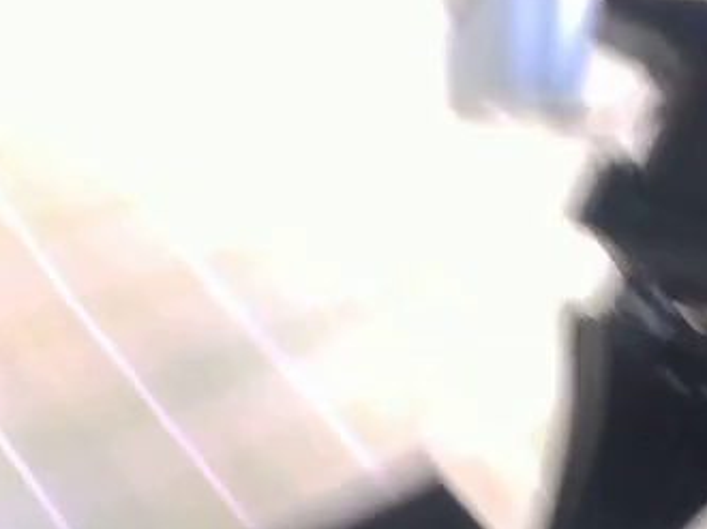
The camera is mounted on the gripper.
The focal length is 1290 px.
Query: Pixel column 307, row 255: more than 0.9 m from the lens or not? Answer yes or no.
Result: No
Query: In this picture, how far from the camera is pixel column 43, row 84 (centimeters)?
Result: Roughly 53.0 cm
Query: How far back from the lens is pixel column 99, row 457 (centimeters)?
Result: Roughly 40.0 cm
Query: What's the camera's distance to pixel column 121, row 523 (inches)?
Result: Roughly 15.1 in
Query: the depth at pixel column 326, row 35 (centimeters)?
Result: Roughly 60.7 cm
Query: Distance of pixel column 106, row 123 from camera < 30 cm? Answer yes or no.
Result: No
